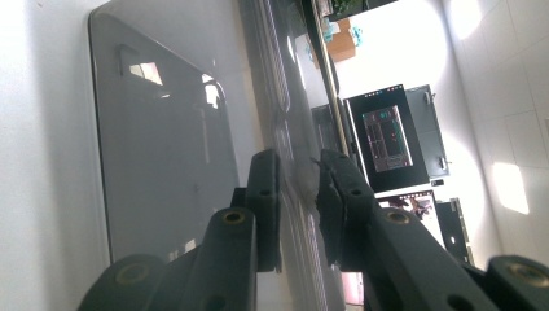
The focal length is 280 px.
**Question:** Give me the range from the camera to pixel (348, 47). Measure in cm.
**Answer:** Estimated at 391.7 cm.

**Question:** Give me the range from the camera to the lid at (161, 149). Measure in cm.
**Answer:** Estimated at 19.2 cm.

**Question:** Give me the range from the camera to pixel (275, 84). Measure in cm.
**Answer:** Estimated at 10.0 cm.

